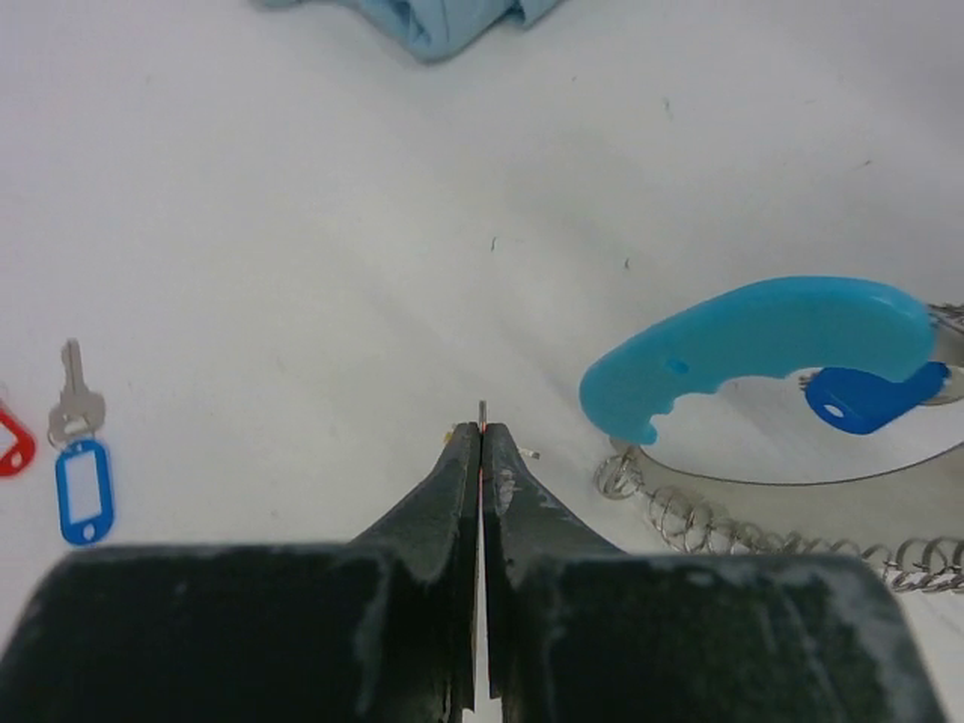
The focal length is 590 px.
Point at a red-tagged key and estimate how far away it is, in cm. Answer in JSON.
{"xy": [18, 448], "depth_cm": 26.3}
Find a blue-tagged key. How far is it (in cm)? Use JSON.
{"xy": [85, 496], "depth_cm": 25.3}
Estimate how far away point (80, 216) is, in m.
0.32
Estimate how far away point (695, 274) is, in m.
0.29
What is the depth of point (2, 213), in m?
0.32
